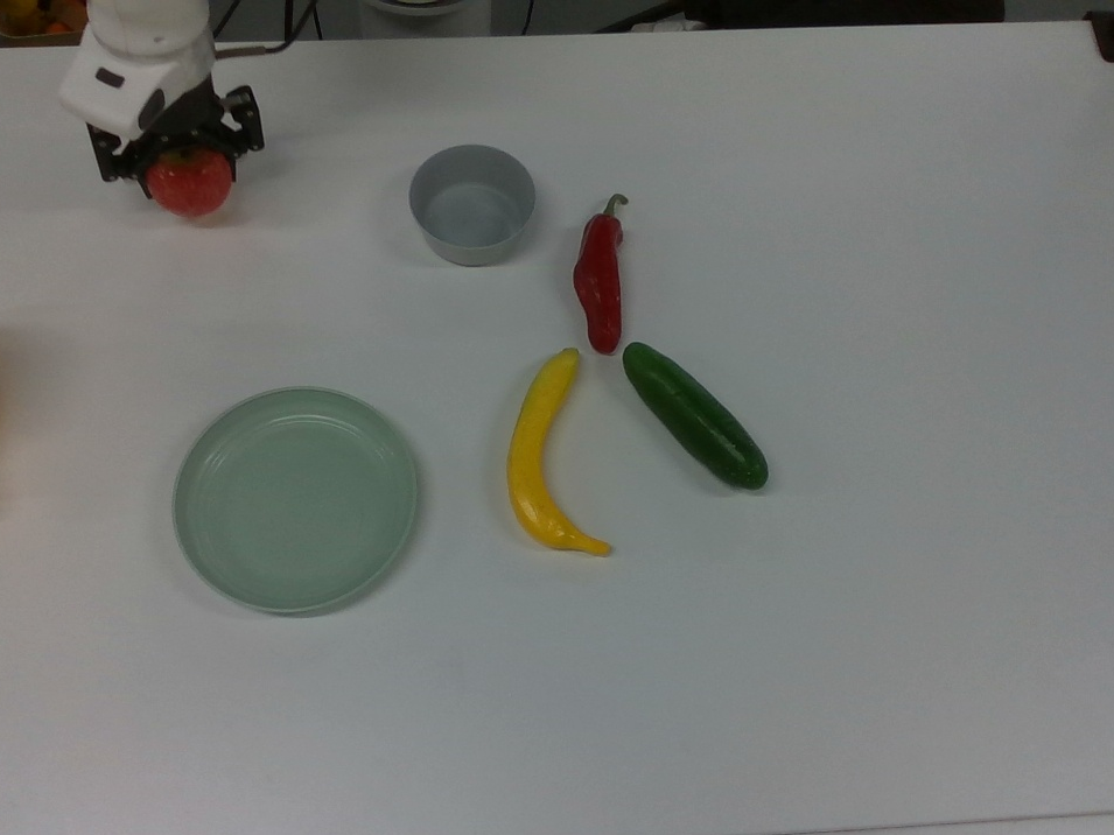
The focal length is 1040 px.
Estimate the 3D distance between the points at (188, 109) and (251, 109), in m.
0.07
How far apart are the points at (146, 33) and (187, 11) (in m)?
0.03
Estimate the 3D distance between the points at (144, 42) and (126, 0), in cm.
4.3
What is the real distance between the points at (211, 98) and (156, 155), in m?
0.08
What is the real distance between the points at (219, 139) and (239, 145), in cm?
3.0
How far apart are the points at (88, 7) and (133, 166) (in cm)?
18.6
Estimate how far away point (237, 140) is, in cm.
94.6
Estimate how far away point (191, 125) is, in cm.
85.6
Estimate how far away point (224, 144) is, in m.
0.92
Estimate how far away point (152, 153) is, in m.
0.90
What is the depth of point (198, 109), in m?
0.85
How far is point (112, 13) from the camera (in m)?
0.73
